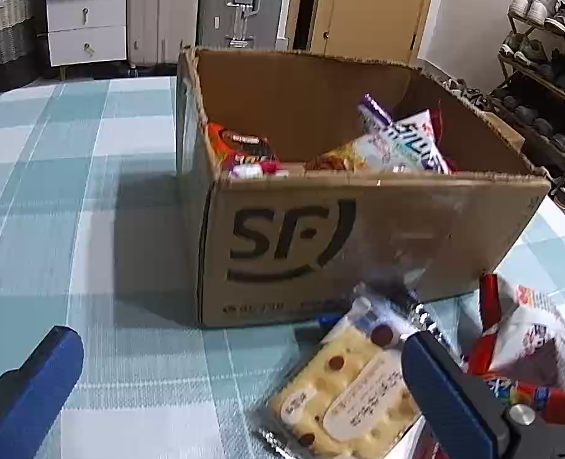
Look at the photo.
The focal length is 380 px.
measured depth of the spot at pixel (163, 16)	169.6 centimetres
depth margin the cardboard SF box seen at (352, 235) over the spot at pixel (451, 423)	13.2 centimetres
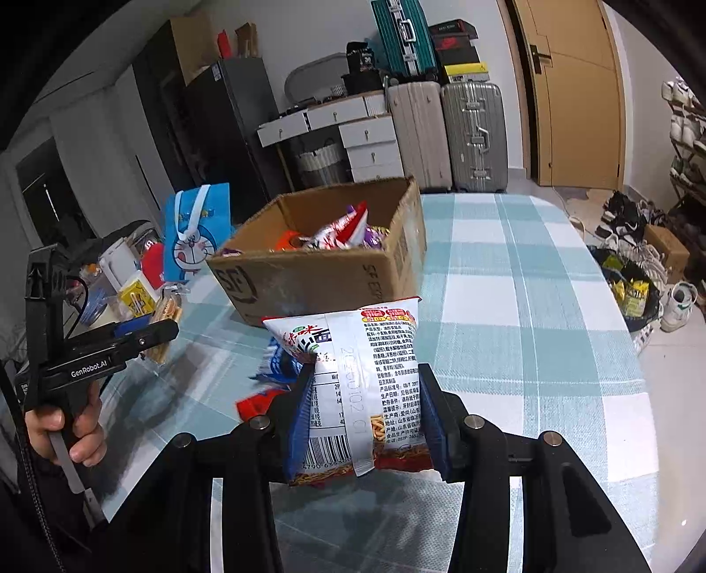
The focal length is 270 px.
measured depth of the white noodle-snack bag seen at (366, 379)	10.8 centimetres
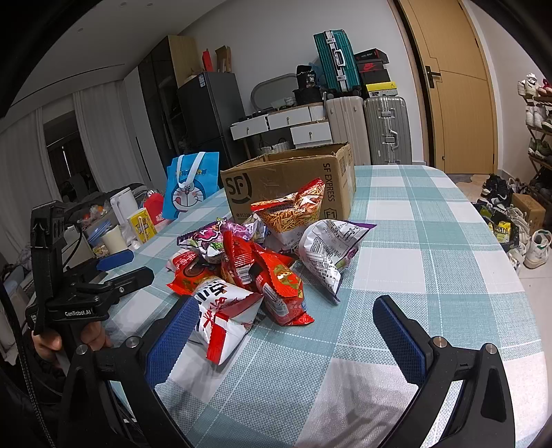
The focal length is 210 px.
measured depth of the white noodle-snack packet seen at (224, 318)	17.7 centimetres
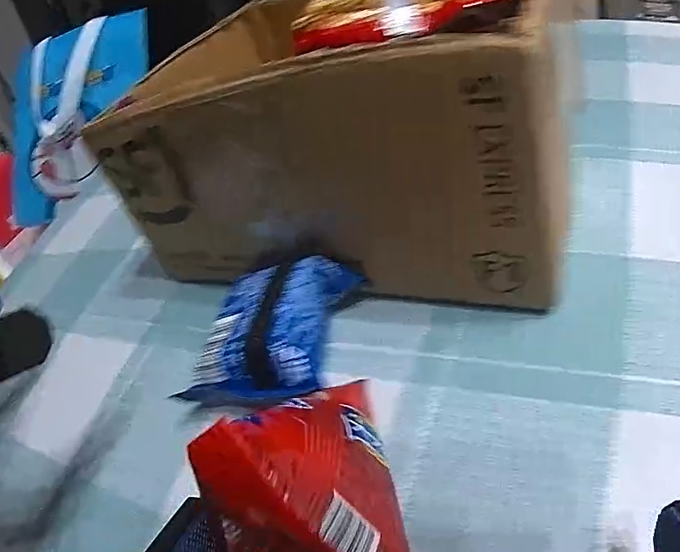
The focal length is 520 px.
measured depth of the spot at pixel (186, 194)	23.9 centimetres
